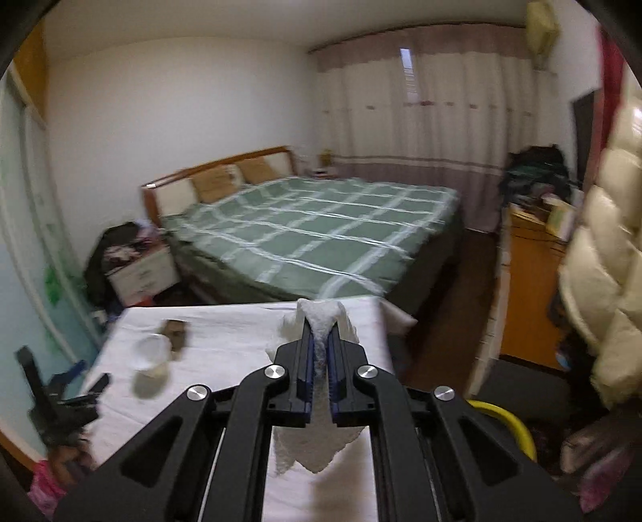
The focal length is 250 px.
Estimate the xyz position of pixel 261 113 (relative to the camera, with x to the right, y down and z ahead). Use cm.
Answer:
(-70.4, -184.6, 260.4)

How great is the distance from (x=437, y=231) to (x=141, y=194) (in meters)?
2.48

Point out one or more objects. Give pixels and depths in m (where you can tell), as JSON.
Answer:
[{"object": "yellow-rimmed bin", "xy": [508, 422]}, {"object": "white paper towel", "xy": [321, 321]}, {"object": "wooden cabinet", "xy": [529, 281], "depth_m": 0.704}]

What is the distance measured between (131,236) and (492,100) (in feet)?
12.22

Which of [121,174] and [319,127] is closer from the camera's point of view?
[121,174]

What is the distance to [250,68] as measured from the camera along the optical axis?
226.9 cm

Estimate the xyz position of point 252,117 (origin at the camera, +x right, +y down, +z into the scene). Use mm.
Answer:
(-792, -1759, 2533)

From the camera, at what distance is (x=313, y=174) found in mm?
3433

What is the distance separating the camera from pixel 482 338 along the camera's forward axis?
1.23m

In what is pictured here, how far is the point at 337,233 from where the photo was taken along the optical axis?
1.30 metres

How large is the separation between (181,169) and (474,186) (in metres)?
3.15

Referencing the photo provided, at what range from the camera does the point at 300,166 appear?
3.28 meters

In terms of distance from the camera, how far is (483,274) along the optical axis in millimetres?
1793

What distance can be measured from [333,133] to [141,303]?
123.60 inches

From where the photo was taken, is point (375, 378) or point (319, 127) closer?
point (375, 378)

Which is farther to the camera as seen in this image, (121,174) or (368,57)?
(368,57)

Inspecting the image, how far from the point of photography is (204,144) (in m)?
2.22

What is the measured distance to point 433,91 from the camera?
2080 millimetres
